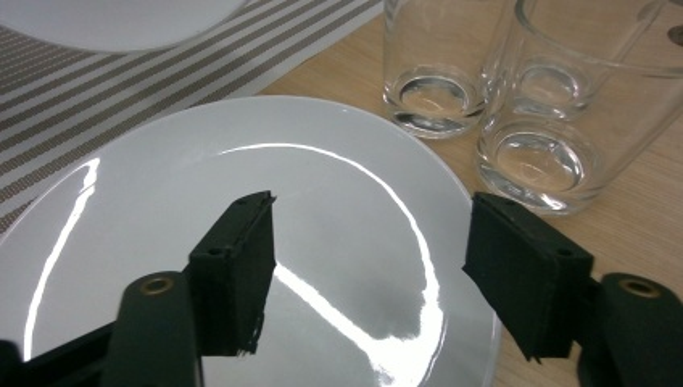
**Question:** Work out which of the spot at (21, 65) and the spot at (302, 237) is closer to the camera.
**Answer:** The spot at (302, 237)

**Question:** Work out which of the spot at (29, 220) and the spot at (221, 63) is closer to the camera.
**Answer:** The spot at (29, 220)

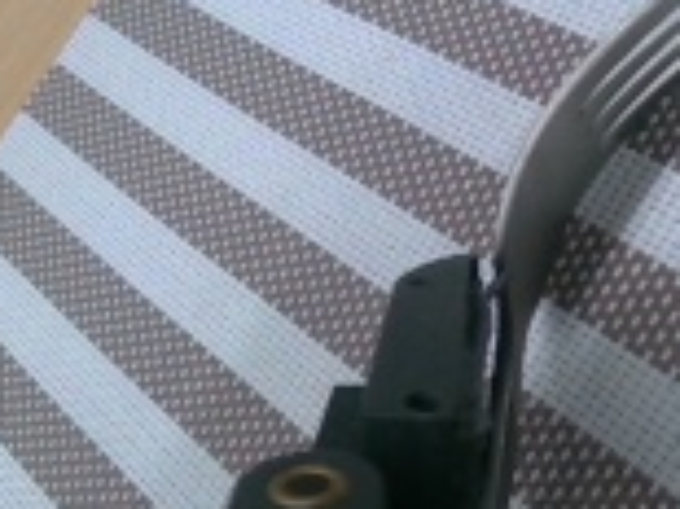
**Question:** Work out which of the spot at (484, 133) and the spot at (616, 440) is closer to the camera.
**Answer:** The spot at (616, 440)

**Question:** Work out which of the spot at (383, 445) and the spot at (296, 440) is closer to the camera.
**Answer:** The spot at (383, 445)

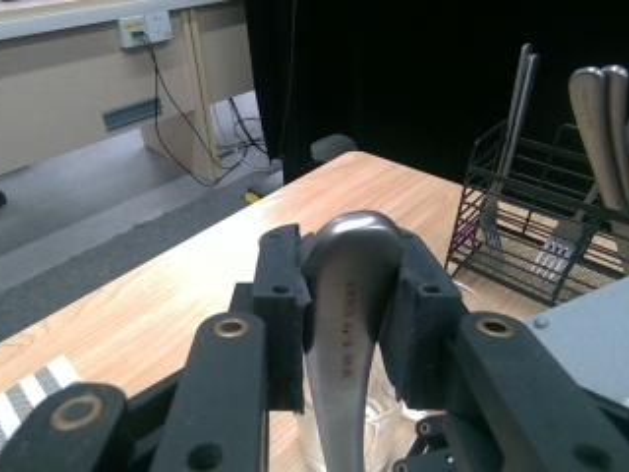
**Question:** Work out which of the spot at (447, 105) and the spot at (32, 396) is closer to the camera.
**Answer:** The spot at (32, 396)

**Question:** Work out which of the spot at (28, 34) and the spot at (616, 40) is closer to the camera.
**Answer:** The spot at (616, 40)

